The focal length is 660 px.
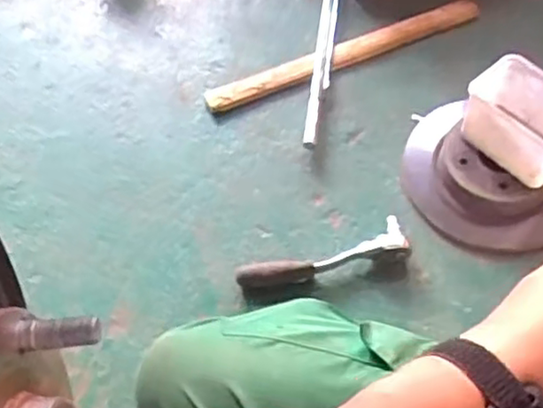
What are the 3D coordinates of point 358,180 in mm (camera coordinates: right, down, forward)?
(132, -36, 1009)

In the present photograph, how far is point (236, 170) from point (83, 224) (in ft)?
0.81

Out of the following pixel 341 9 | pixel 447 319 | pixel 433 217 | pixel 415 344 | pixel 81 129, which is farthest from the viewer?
pixel 341 9

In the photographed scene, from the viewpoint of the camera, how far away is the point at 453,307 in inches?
35.33

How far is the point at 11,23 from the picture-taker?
1225 millimetres

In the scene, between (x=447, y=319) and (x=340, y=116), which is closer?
(x=447, y=319)

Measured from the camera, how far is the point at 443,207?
1.00 meters

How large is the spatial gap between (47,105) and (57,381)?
2.998 ft

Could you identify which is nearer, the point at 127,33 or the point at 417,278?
the point at 417,278

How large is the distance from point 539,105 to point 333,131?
29.9 centimetres

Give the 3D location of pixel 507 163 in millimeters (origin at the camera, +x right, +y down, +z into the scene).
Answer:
(333, -57, 946)

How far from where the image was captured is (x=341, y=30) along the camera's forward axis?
122.2 centimetres

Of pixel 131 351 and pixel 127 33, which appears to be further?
pixel 127 33

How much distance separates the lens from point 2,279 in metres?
0.36

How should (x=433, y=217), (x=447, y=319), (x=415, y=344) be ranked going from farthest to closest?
(x=433, y=217)
(x=447, y=319)
(x=415, y=344)

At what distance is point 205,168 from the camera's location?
1.03 meters

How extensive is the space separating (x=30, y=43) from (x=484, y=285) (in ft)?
2.90

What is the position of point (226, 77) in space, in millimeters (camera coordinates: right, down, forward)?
(-77, -215, 1130)

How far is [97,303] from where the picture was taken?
927 mm

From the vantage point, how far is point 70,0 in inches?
49.55

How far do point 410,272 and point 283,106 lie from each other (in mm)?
344

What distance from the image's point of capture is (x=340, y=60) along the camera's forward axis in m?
1.12

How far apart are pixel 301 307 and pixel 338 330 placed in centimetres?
5.5
